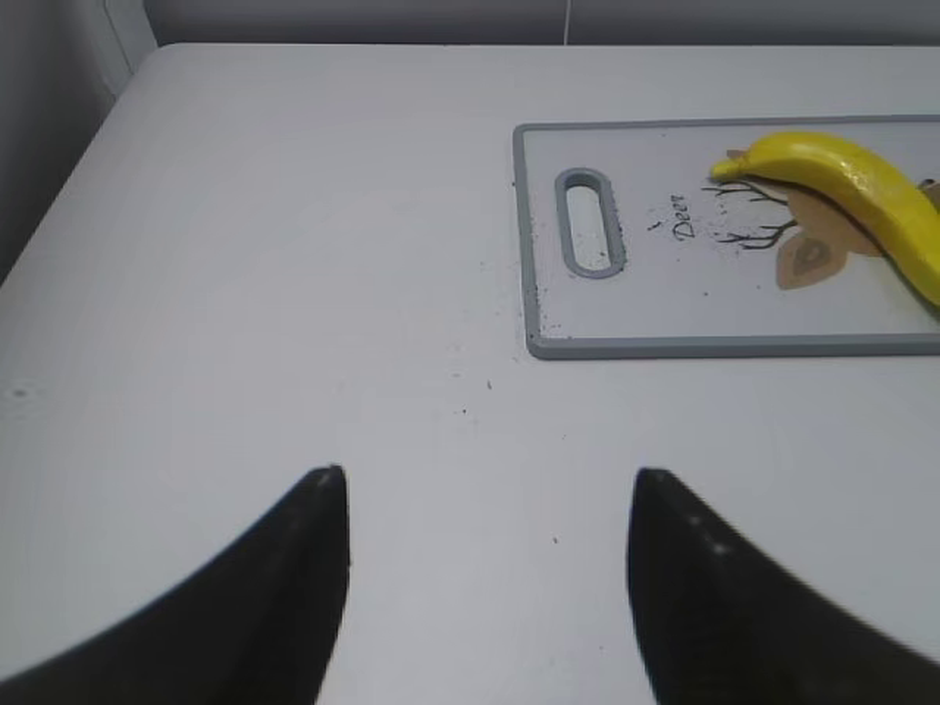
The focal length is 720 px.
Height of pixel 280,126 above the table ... 0 cm
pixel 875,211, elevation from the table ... 3 cm
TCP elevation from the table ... 23 cm
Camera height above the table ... 34 cm
